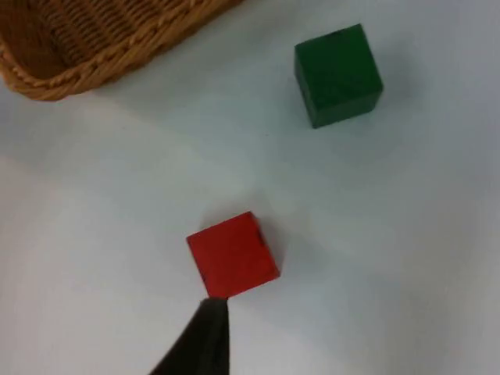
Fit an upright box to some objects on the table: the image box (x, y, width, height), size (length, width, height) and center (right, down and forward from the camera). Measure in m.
green cube: [295, 24, 89, 104], [0.051, 0.050, 0.051], [0.061, -0.075, 0.350] m

